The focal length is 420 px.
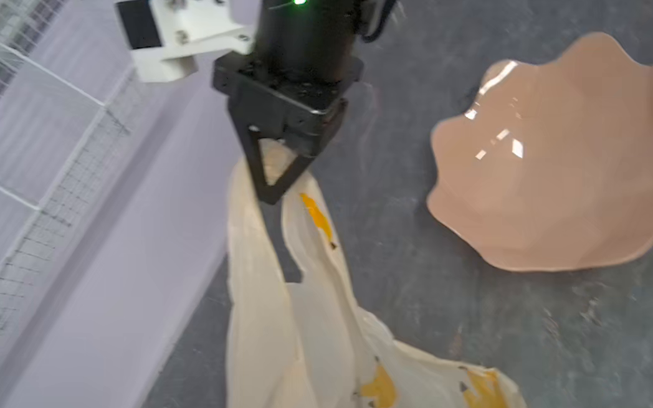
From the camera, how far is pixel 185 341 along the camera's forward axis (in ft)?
2.129

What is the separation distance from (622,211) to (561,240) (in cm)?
5.6

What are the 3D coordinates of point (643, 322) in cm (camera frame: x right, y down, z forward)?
(27.7, 9.8, 35.7)

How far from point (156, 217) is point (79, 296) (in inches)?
5.79

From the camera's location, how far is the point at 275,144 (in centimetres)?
28.9

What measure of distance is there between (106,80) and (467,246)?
49.5cm

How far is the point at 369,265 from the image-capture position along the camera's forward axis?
0.535 metres

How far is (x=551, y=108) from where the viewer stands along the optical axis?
481 millimetres

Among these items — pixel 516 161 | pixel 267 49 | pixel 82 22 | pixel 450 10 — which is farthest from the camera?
pixel 450 10

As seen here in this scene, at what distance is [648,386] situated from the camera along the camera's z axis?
1.094 ft

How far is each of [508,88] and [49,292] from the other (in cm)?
62.6

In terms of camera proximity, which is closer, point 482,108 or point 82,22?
point 482,108

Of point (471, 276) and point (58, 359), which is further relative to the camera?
point (58, 359)

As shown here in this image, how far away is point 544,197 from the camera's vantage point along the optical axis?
45.0 centimetres

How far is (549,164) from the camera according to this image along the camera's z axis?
18.34 inches

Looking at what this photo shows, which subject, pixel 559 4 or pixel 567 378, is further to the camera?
pixel 559 4

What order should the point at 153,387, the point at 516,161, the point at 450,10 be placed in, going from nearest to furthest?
the point at 516,161 < the point at 153,387 < the point at 450,10

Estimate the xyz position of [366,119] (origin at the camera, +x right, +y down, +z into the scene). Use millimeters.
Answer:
(63, -120, 669)

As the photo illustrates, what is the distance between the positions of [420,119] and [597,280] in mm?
307

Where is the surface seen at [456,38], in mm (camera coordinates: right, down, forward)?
(194, -225, 649)

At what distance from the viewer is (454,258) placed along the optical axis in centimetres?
47.7

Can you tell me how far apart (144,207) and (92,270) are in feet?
0.358

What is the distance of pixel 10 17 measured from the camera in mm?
474
